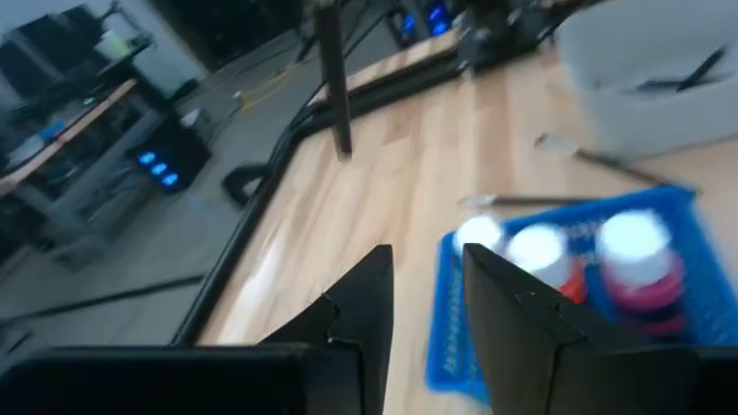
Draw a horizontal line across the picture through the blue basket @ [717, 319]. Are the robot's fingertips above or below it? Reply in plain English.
The robot's fingertips appear above the blue basket @ [717, 319] in the picture.
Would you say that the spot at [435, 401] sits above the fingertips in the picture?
No.
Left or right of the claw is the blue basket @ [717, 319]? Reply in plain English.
With respect to the fingers, the blue basket is located on the right.
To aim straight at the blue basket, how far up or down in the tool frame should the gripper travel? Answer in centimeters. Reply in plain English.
For the arm to point straight at the blue basket, its up/down shift in the gripper's own frame is 6.8 centimetres down.
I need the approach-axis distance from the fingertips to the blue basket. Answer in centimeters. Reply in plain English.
Depth-wise, along the approach, the blue basket lies in front of the fingers by 6.5 centimetres.
